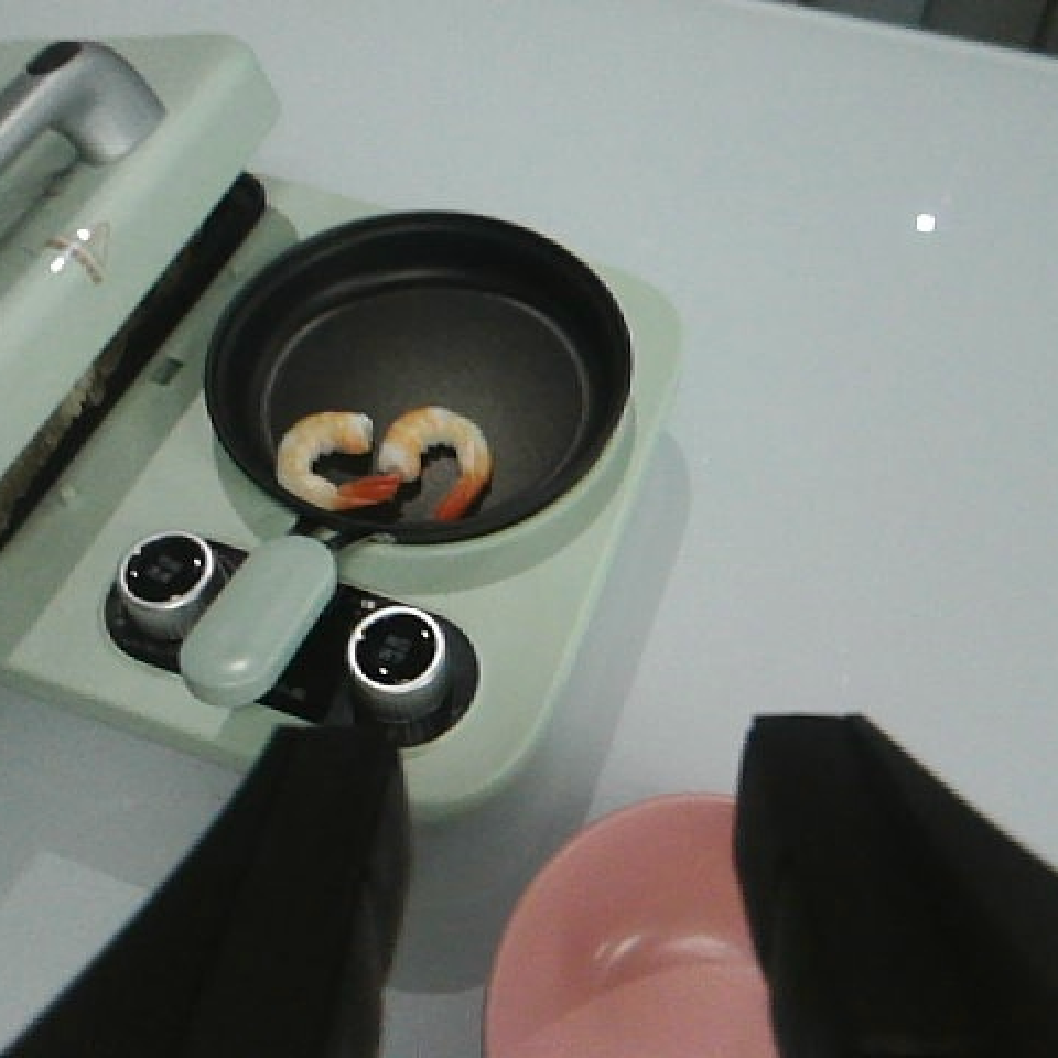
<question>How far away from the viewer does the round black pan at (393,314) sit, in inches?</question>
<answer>18.4 inches.</answer>
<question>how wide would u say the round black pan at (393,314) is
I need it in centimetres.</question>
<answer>I'd put it at 16.3 centimetres.</answer>
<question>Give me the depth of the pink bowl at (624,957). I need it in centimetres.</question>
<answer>That's 35.4 centimetres.</answer>
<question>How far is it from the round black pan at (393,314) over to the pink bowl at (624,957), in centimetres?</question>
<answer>roughly 27.1 centimetres</answer>
